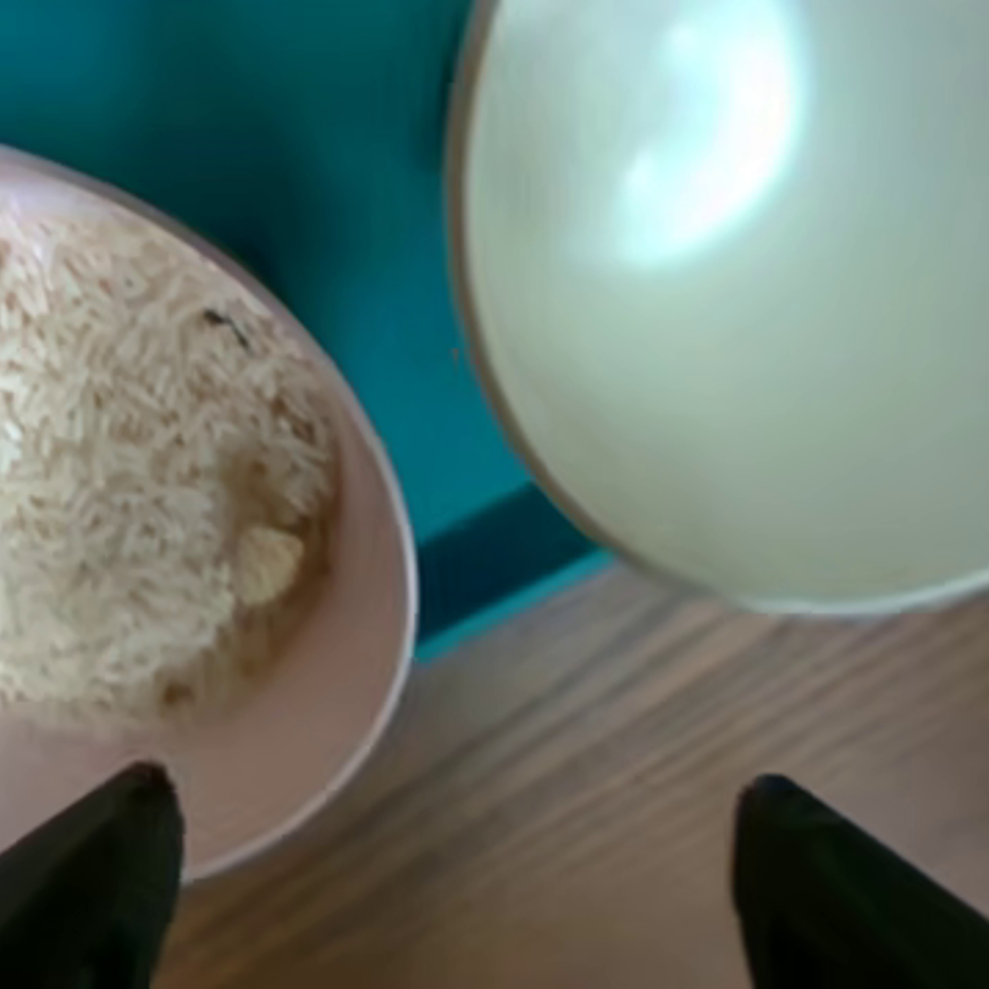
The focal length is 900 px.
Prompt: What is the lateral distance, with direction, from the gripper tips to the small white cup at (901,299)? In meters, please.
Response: 0.053 meters to the right

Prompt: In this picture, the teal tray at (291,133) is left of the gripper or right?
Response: Left

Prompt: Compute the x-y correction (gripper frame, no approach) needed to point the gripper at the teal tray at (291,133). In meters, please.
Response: 0.026 meters to the left, 0.061 meters up

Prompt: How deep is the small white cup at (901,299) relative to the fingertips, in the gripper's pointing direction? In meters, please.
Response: Around 0.035 meters

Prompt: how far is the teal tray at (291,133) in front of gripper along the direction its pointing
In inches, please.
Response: Around 3.1 inches

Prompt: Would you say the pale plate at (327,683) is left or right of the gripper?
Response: Left

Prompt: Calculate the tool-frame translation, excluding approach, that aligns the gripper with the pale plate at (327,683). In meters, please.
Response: 0.021 meters to the left, 0.020 meters down

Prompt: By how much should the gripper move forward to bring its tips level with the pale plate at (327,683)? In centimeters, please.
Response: Around 4.7 centimeters

